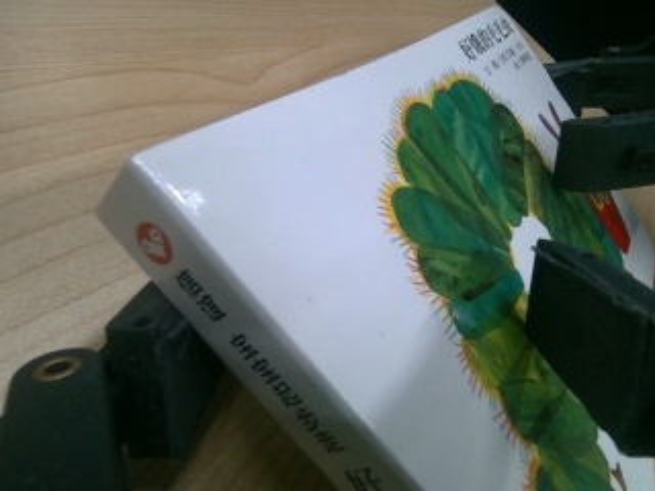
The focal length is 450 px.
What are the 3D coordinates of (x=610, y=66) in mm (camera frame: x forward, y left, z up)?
(185, -121, 76)

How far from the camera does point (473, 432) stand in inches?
2.99

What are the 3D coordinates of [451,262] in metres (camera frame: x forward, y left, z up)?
(0.089, -0.025, -0.004)

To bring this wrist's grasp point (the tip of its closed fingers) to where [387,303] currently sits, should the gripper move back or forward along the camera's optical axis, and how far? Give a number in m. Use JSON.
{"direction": "back", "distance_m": 0.039}

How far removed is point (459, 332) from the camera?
3.26 inches

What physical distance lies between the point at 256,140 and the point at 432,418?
0.053m

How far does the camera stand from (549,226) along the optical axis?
13.0 centimetres

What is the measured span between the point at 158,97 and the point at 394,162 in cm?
8.5

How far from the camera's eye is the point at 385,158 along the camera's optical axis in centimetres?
8.8

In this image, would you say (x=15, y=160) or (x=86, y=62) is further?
(x=86, y=62)

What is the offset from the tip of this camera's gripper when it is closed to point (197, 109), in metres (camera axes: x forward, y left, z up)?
(0.028, 0.053, 0.051)

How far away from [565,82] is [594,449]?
15.7 cm

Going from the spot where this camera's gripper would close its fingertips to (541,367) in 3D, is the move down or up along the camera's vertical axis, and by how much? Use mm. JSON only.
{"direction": "down", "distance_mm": 19}

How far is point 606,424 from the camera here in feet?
0.237

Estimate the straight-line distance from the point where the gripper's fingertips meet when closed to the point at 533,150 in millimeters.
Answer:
78

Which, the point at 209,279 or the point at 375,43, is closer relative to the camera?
the point at 209,279

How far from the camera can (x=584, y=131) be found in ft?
0.442

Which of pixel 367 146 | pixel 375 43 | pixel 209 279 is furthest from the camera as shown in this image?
pixel 375 43

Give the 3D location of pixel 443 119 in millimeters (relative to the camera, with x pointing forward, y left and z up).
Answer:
(108, -28, 31)

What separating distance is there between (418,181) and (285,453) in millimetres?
66

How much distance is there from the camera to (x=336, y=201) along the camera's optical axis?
76 millimetres

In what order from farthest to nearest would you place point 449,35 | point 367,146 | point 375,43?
point 375,43 → point 449,35 → point 367,146

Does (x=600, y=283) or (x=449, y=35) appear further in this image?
(x=449, y=35)

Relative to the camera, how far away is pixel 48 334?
0.088 metres

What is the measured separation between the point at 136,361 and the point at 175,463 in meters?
0.035

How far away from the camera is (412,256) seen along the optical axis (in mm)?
82
